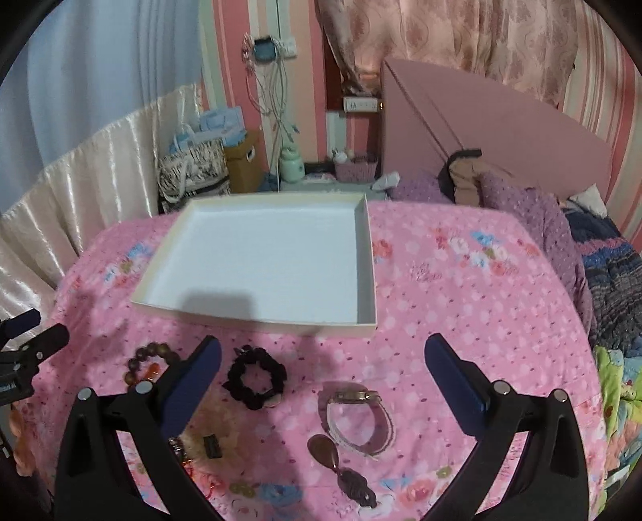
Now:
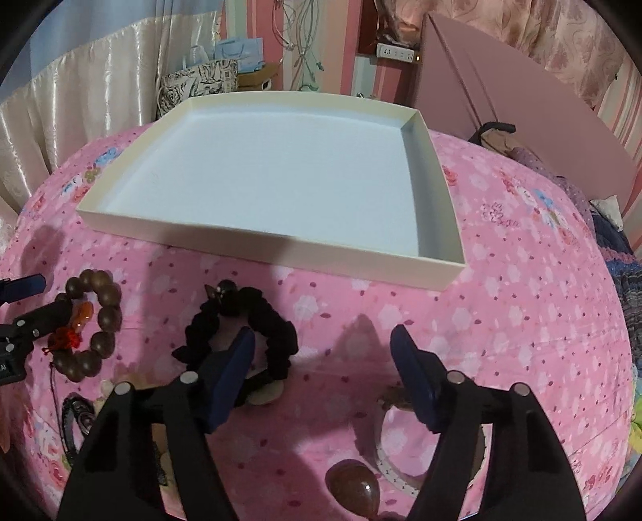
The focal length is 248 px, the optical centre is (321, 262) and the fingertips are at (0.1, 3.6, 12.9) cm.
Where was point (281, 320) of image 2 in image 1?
[277, 363]
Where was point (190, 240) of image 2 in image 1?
[219, 322]
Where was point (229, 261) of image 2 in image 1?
[245, 333]
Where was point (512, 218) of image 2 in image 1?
[437, 272]
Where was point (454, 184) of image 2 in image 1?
[390, 255]
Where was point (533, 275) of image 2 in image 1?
[450, 314]
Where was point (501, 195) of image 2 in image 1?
[431, 254]
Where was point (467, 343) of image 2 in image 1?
[389, 367]
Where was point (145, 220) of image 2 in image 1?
[190, 313]
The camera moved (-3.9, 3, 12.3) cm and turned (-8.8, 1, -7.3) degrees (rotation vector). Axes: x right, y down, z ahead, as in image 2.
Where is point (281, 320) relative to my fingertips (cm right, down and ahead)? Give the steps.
In image 1: (277, 363)
Lens distortion: too large to triangulate
Estimated depth ~ 12.8 cm
Right of the camera = (x - centre x) * depth / focal length = (281 - 321) * 12.8 / 248 = -2.1 cm
Down from the camera = (y - centre y) * depth / focal length = (320 - 262) * 12.8 / 248 = 3.0 cm
Offset = (right, down, depth) - fingertips = (-2.1, 3.0, 12.8) - (0.1, 3.6, 12.9) = (-2.2, -0.6, -0.1) cm
Between the fingers? maybe
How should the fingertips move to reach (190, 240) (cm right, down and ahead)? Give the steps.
In image 1: (219, 322)
Lens distortion: too large to triangulate
Estimated depth ~ 15.4 cm
Right of the camera ~ -9.1 cm
Down from the camera ~ -1.5 cm
Offset = (right, down, depth) - fingertips = (-9.1, -1.5, 15.4) - (0.1, 3.6, 12.9) = (-9.2, -5.1, 2.5) cm
Between the fingers? no
